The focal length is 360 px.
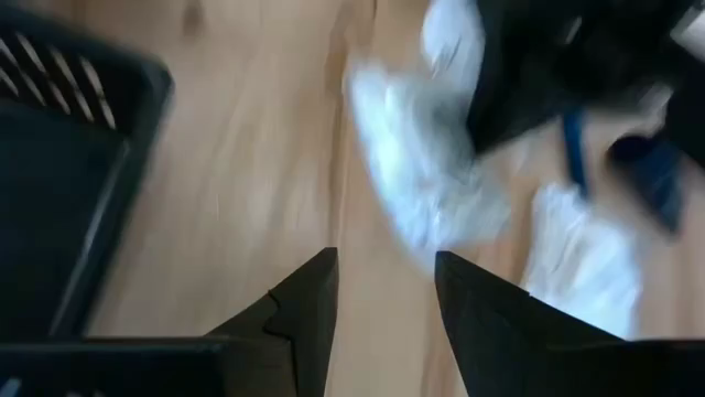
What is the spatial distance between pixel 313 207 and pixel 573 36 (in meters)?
0.127

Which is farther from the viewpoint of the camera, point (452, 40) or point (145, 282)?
point (452, 40)

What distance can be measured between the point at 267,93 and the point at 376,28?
0.235 ft

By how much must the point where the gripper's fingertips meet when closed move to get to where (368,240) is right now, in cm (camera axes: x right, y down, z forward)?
(-0.4, 0.0, 6.6)

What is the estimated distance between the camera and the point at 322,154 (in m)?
0.169

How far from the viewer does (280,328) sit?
0.061m

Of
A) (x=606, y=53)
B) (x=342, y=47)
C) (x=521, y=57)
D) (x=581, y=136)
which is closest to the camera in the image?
(x=606, y=53)

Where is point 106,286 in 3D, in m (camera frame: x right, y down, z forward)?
(-0.092, 0.031, 0.131)

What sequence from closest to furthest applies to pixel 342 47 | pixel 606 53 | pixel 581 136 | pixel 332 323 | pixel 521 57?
pixel 332 323 → pixel 606 53 → pixel 521 57 → pixel 342 47 → pixel 581 136

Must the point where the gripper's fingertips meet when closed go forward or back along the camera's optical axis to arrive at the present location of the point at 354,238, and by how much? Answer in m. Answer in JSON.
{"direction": "forward", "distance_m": 0.063}

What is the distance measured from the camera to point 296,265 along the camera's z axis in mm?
160

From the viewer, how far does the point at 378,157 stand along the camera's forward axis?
0.592 ft

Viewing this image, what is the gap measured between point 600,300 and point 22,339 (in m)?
0.263

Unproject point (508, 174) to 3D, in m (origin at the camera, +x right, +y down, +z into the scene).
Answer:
(0.093, -0.016, 0.216)

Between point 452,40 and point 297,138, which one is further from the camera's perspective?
point 452,40

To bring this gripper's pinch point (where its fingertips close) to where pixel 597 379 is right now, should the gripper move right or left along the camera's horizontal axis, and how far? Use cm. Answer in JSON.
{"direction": "right", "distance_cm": 2.0}

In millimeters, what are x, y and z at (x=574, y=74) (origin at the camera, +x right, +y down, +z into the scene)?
(85, -50, 138)

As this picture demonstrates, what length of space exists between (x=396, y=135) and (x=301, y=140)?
4.9 centimetres

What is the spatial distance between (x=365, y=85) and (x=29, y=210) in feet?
0.479

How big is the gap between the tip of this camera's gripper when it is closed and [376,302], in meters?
0.071

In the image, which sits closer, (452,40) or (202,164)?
(202,164)

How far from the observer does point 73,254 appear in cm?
12.7

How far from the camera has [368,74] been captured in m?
0.183

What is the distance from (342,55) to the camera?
179mm

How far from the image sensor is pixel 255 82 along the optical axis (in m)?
0.160

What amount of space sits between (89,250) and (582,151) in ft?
0.893

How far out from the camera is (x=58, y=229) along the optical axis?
0.126 meters
